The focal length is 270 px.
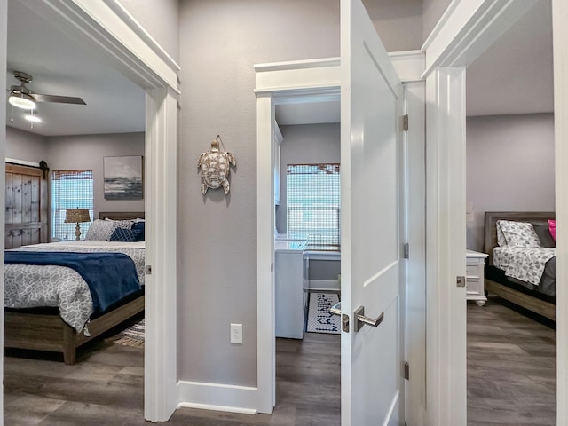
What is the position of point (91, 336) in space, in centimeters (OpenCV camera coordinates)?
(-171, 110, 241)

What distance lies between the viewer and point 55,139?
200 inches

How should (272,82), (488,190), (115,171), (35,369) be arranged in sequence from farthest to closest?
(115,171) → (488,190) → (35,369) → (272,82)

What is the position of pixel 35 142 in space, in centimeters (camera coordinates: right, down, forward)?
(-449, -128, 490)

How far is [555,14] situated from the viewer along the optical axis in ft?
2.29

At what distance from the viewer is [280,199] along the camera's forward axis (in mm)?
4426

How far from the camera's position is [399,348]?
4.87 ft

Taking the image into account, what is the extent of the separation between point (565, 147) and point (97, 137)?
239 inches

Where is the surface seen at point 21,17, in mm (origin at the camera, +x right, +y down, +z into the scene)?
(-1880, -1403, 1943)

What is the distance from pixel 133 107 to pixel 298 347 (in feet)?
12.1

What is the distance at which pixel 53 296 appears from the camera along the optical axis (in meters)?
2.25

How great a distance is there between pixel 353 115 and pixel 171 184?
1.25 meters

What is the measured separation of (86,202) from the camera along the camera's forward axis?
500cm

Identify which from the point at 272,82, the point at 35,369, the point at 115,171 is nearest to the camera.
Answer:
the point at 272,82

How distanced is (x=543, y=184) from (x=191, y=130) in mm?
4927

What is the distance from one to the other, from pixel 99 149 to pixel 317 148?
3943 millimetres

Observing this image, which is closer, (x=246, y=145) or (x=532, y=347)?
(x=246, y=145)

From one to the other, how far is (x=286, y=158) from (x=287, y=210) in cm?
85

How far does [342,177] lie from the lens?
32.7 inches

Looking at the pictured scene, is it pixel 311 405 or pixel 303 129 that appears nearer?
pixel 311 405

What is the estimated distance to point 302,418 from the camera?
164 centimetres

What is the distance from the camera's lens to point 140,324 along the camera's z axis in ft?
10.2

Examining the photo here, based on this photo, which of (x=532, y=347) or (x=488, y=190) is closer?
(x=532, y=347)
